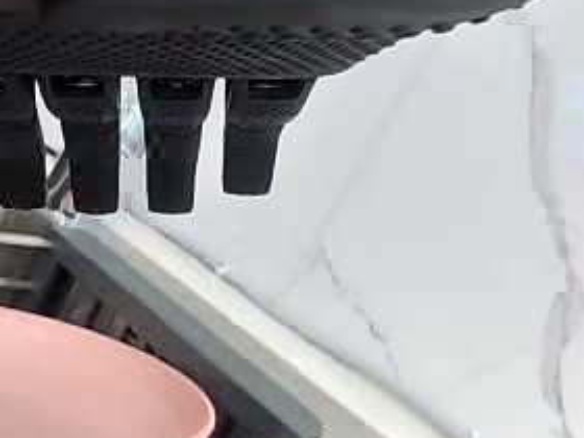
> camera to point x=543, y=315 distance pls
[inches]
Looks like 17.4 in.
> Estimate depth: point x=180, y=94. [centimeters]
It's about 12.8 cm away.
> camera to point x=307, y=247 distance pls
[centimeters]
Approximately 51.0 cm.
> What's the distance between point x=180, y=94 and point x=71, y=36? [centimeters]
Approximately 5.2 cm.
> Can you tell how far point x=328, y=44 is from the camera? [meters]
About 0.081 m.
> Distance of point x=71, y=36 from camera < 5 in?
Yes
